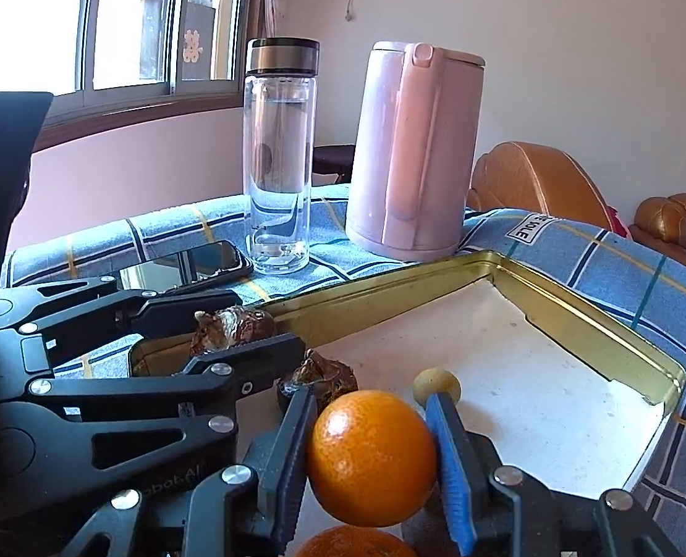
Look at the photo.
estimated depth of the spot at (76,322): 0.124 m
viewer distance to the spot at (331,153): 2.062 m
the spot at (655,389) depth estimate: 0.186 m
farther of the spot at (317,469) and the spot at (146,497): the spot at (317,469)
